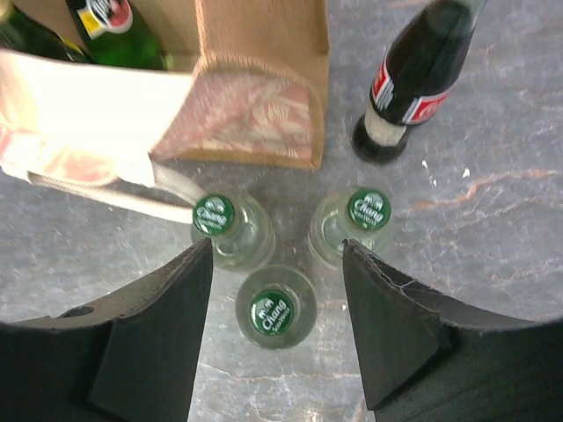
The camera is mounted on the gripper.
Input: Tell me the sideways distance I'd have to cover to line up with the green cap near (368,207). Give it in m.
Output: Roughly 0.055 meters right.
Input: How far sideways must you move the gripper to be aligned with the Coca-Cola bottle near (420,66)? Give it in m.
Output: Roughly 0.097 meters right for the Coca-Cola bottle near (420,66).
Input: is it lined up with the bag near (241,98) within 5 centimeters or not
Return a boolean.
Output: True
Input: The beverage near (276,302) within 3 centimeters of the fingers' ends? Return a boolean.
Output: False
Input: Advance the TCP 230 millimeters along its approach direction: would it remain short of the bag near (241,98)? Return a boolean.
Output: False
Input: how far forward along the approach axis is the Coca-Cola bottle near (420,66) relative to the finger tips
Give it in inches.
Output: That'd be 5.6 inches.
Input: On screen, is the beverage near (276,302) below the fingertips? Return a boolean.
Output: True.
